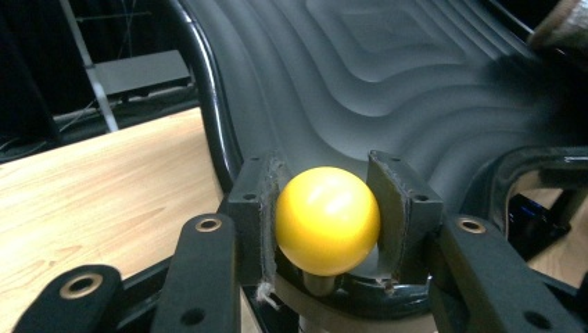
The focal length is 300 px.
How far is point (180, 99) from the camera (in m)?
2.012
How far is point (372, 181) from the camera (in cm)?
9.8
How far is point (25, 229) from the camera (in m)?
0.267
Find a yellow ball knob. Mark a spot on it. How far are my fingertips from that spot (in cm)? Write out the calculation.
Where the fingertips would meet: pixel (319, 186), depth ≈ 11.4 cm
Yellow ball knob: pixel (327, 219), depth ≈ 8.2 cm
Forward = object depth − fingertip depth = 8.2 − 11.4 = -3.2 cm
Right of the fingertips ≈ 0.0 cm
Down from the fingertips ≈ 0.7 cm
Distance = √(forward² + right² + down²) = √((-3.2)² + 0.0² + 0.7²) = 3.3 cm
